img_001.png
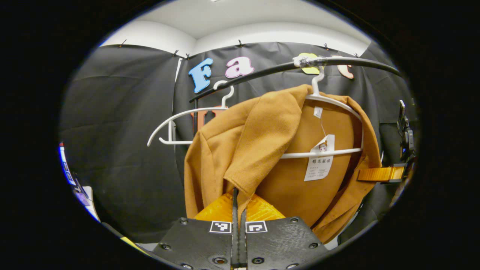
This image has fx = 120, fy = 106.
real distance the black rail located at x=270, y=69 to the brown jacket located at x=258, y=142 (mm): 171
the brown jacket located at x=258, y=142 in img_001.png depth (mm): 119
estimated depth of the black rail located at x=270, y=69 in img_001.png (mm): 190
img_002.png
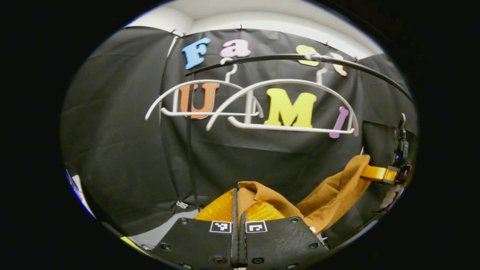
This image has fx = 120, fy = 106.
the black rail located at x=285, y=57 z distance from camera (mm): 185
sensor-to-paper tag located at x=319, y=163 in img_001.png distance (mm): 150
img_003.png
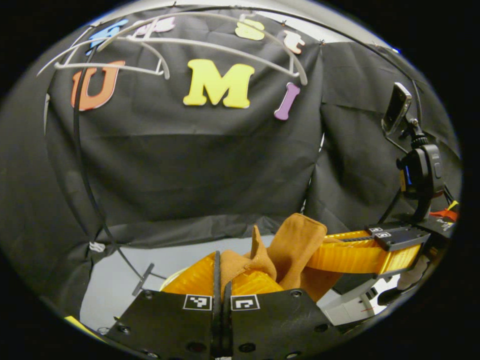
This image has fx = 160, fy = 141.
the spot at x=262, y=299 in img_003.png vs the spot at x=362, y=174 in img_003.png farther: spot at x=362, y=174 in img_003.png
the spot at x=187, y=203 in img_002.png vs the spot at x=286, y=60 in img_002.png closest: spot at x=286, y=60 in img_002.png
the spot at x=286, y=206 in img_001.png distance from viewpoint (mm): 149
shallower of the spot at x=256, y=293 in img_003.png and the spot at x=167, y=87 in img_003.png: spot at x=256, y=293 in img_003.png
